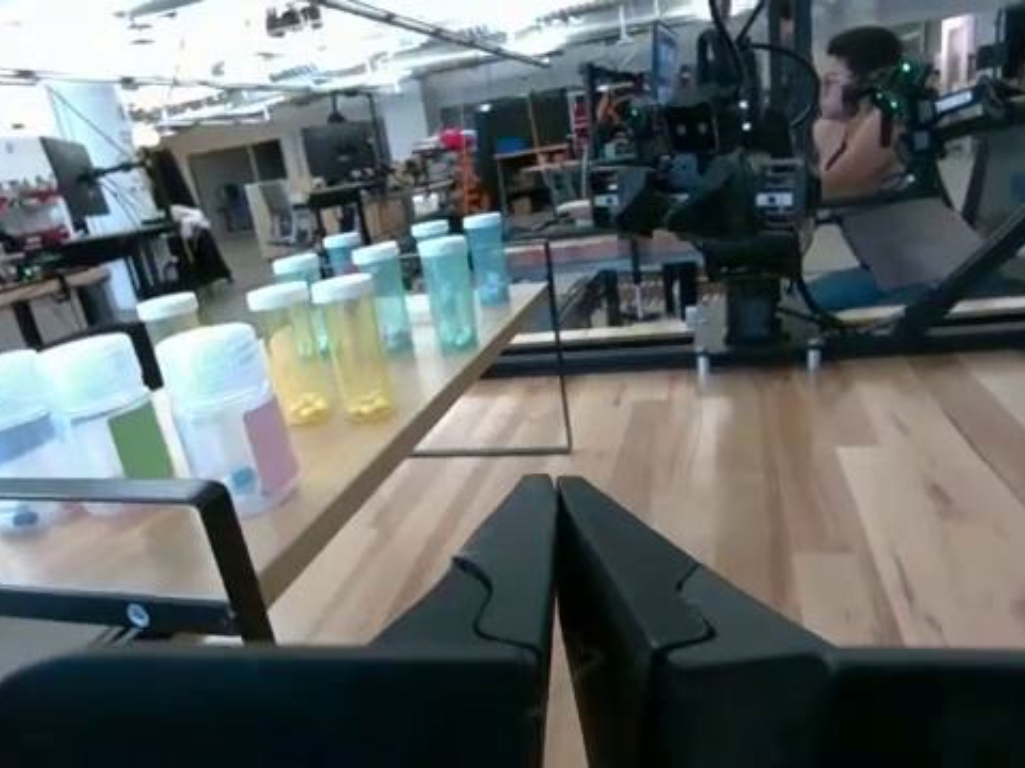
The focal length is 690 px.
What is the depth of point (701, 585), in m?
0.07
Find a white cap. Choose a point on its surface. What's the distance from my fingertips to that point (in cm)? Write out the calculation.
Where the fingertips would meet: pixel (566, 511), depth ≈ 11.0 cm
White cap: pixel (92, 370), depth ≈ 24.4 cm
Ahead = object depth − fingertip depth = 24.4 − 11.0 = 13.4 cm
Right of the fingertips ≈ -15.5 cm
Down from the fingertips ≈ -2.6 cm
Total distance = √(ahead² + right² + down²) = √(13.4² + (-15.5)² + (-2.6)²) = 20.7 cm
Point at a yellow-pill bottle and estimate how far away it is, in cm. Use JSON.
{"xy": [280, 301], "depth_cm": 31.3}
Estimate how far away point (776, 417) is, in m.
0.59
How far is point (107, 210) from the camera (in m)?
4.07
